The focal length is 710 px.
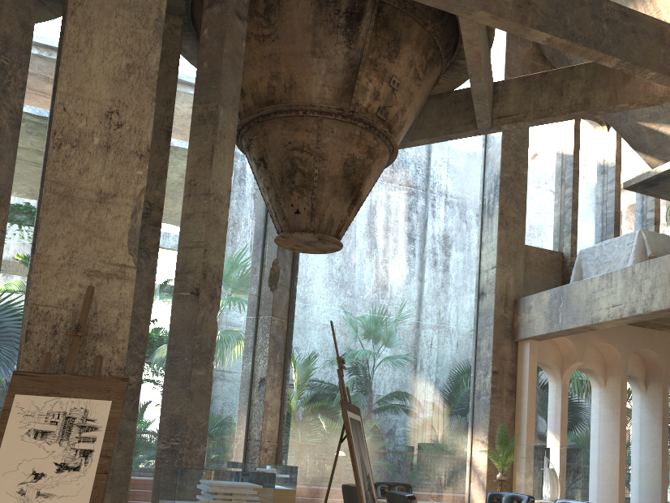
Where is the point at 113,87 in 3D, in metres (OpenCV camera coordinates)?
(-1.50, -1.09, 5.07)

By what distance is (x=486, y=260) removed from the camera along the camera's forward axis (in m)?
12.5

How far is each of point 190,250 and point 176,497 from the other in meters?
47.2

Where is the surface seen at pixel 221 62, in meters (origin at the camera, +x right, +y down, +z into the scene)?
(-1.05, -1.74, 7.01)

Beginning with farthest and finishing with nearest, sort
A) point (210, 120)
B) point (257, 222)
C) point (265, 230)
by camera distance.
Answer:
1. point (257, 222)
2. point (265, 230)
3. point (210, 120)

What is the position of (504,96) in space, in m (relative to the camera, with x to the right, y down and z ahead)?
(2.28, -2.04, 9.94)

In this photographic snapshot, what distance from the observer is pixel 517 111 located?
978cm

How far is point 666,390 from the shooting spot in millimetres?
12546

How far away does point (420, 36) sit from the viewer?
8403 millimetres

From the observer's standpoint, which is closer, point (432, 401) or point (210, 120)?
point (210, 120)

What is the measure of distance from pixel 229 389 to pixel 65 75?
142ft

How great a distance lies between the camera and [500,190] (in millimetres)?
12573

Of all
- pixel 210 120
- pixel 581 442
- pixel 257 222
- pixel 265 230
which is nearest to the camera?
pixel 210 120

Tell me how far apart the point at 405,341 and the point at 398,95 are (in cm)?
4494

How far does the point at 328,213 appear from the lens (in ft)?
27.3

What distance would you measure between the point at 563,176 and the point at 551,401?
37322 millimetres

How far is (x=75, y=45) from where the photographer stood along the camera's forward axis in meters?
5.05

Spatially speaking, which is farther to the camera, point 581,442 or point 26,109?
point 581,442

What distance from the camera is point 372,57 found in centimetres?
812

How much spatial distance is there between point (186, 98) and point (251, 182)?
256 inches

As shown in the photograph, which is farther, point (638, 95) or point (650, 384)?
point (650, 384)

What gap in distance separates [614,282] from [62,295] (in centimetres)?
780

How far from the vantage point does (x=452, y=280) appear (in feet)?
185
